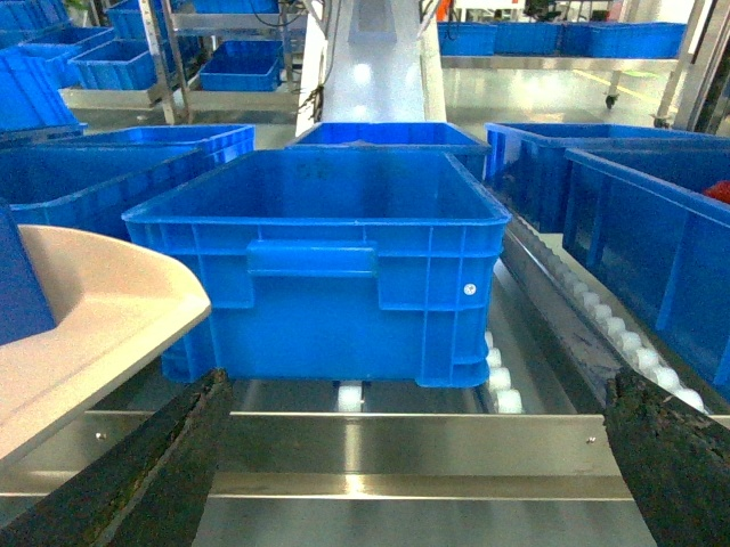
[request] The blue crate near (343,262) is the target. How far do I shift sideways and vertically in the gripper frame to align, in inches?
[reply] left: 1.4 inches, then down: 3.7 inches
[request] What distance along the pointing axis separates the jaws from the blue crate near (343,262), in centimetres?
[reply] about 24.2 centimetres
